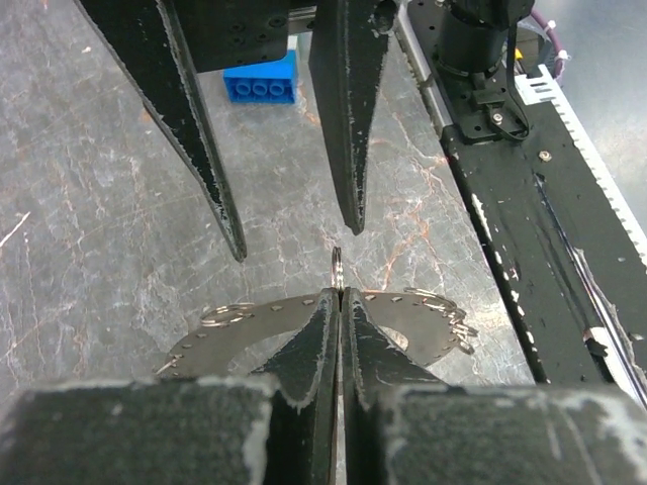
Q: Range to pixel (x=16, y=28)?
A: Depth: 49.6 cm.
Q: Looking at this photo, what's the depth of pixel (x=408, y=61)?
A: Around 44.7 cm.
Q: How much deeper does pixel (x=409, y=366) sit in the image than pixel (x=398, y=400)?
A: About 5.0 cm.
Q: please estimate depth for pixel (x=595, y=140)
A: Approximately 39.1 cm.
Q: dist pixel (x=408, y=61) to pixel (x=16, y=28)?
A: Around 43.1 cm.
